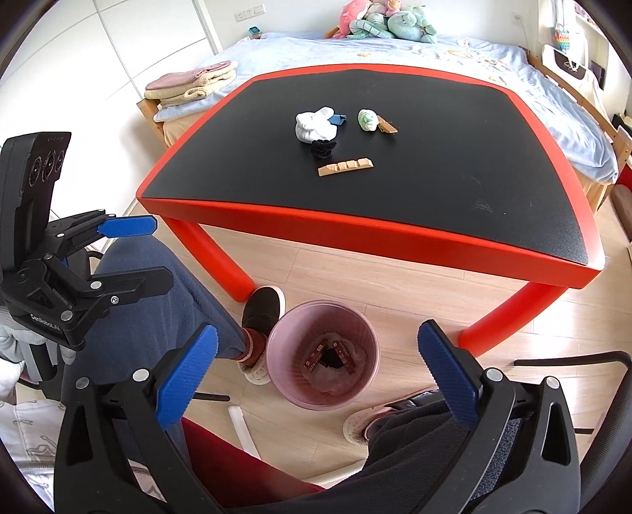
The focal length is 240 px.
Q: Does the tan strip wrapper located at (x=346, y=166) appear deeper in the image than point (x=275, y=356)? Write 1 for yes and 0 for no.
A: 0
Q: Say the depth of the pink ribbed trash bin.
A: Around 22.8 inches
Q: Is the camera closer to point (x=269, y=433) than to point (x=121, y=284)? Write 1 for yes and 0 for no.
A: 0
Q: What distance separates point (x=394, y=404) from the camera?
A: Around 17.8 inches
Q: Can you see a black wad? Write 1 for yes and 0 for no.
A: 1
